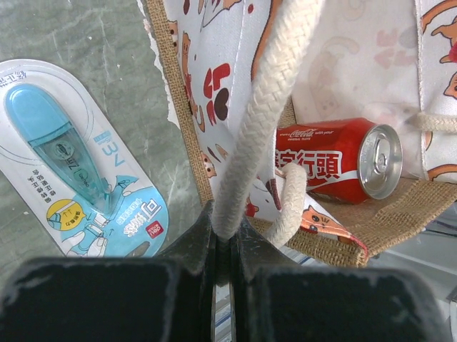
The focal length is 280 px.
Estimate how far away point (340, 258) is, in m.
0.147
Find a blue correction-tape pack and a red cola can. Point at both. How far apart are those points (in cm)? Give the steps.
Blue correction-tape pack: at (66, 160), depth ≈ 17.7 cm
Red cola can: at (351, 158), depth ≈ 19.4 cm
Gap in the image plane ≈ 18.9 cm
Depth gap = 19.4 − 17.7 = 1.7 cm
Distance = √(gap in the image plane² + depth gap²) = √(18.9² + 1.7²) = 19.0 cm
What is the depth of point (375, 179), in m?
0.198
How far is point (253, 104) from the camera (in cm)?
7.3
